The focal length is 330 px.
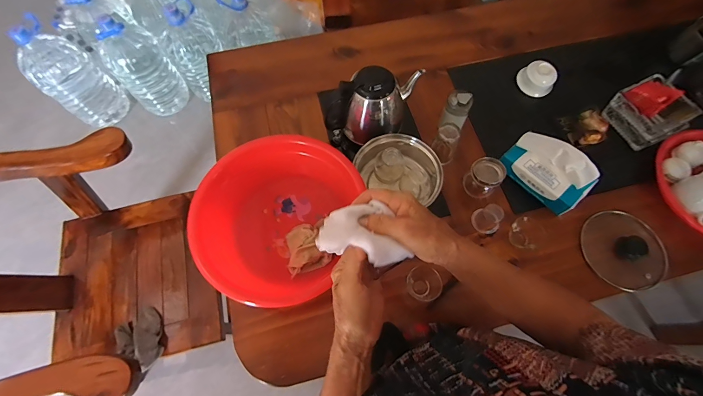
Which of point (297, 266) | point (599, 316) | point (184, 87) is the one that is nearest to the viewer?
point (599, 316)

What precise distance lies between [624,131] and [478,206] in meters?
0.376

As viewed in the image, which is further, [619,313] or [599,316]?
[619,313]

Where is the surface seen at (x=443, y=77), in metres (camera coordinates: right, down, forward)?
(0.220, -0.288, 0.781)

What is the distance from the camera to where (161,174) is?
144.7 centimetres

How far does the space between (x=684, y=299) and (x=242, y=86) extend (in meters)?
1.765

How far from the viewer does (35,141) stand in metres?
1.378

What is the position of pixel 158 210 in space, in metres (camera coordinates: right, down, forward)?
(-0.595, 0.038, 1.002)

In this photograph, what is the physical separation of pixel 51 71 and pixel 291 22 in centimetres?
102.4

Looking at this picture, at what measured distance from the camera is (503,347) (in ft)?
1.026

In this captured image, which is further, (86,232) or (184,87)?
(184,87)

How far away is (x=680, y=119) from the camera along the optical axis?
67.7cm

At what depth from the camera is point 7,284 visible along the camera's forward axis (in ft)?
2.707

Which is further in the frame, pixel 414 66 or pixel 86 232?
pixel 86 232

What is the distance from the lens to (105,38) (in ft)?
4.171

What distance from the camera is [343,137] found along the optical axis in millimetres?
712

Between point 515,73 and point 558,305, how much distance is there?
61.7 centimetres

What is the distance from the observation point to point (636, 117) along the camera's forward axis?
681 mm

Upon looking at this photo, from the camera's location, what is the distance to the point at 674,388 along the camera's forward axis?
21.5cm

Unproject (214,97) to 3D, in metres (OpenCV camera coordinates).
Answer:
(-0.324, -0.238, 0.771)

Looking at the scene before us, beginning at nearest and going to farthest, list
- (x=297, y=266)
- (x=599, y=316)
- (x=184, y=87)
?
(x=599, y=316) < (x=297, y=266) < (x=184, y=87)

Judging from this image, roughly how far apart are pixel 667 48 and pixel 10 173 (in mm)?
1559

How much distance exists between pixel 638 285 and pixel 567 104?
0.404m
